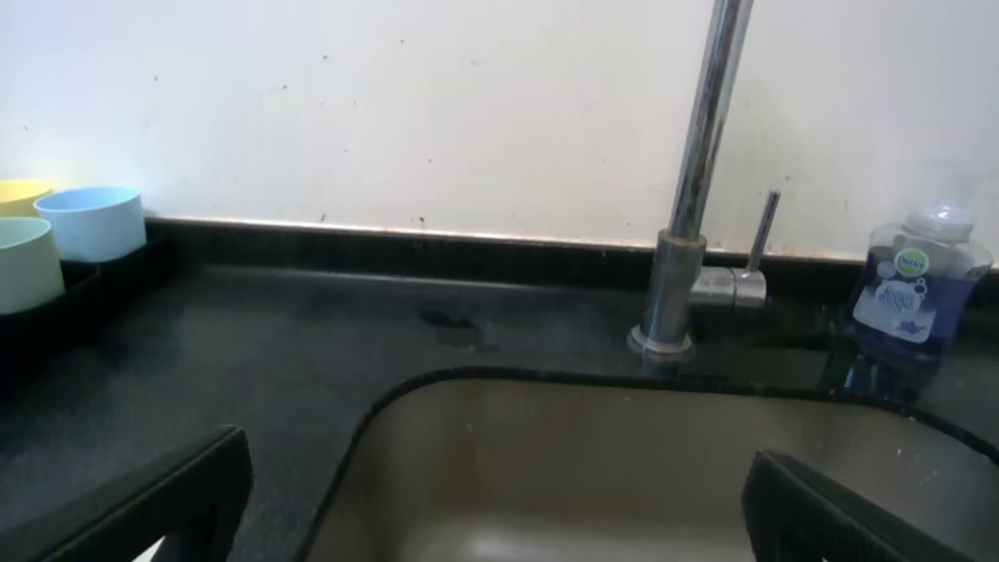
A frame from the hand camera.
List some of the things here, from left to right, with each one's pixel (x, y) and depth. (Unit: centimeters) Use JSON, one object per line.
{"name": "black tray", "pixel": [94, 294], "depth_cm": 41.3}
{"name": "blue cup", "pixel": [99, 224], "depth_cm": 43.3}
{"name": "metal sink", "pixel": [478, 470], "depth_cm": 43.3}
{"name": "chrome faucet", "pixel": [679, 281], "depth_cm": 39.6}
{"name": "purple soap bottle", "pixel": [913, 289], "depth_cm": 42.2}

